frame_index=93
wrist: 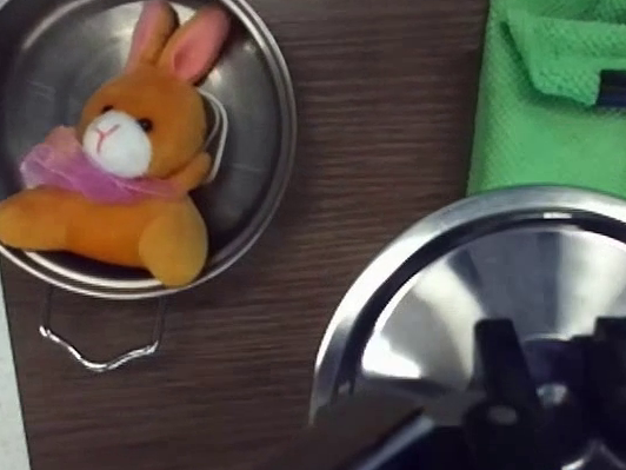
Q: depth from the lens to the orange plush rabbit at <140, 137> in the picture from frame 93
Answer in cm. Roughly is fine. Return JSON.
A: {"answer_cm": 25}
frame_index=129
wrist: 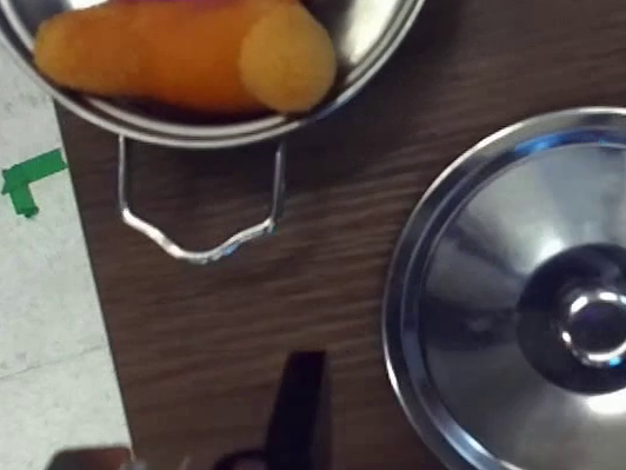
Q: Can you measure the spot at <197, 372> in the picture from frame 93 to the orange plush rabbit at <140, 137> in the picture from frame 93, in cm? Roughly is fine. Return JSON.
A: {"answer_cm": 9}
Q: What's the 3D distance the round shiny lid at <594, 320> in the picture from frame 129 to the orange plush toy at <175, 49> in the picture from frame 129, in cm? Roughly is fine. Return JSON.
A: {"answer_cm": 11}
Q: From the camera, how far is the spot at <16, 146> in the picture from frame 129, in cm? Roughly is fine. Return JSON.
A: {"answer_cm": 102}
